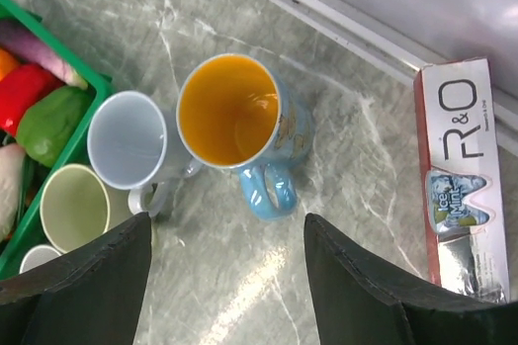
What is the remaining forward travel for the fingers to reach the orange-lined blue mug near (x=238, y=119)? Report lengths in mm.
The orange-lined blue mug near (x=238, y=119) is 211 mm ahead.
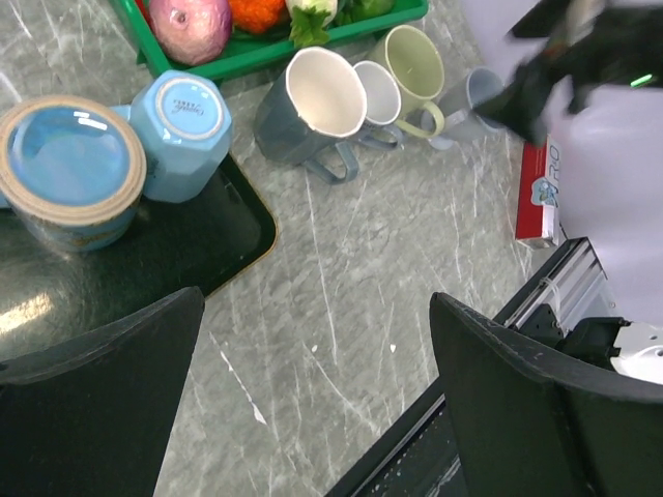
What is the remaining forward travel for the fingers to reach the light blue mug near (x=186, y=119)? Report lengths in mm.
The light blue mug near (x=186, y=119) is 175 mm ahead.
